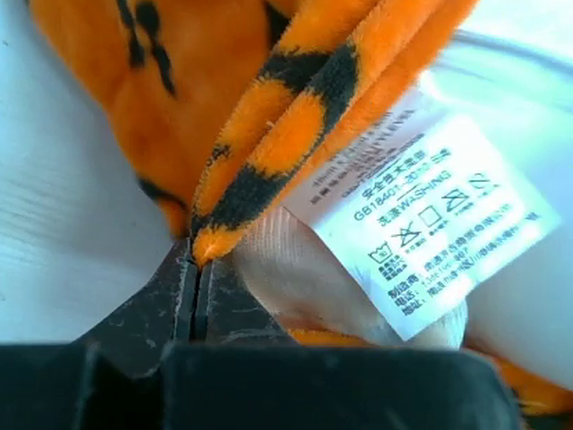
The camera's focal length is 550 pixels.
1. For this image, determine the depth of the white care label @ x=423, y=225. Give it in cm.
14.7
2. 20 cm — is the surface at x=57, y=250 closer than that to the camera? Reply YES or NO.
NO
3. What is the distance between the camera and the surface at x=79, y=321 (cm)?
27.7
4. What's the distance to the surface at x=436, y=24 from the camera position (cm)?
15.2
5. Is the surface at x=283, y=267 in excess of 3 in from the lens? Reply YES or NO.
YES
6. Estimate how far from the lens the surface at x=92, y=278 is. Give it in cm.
28.4
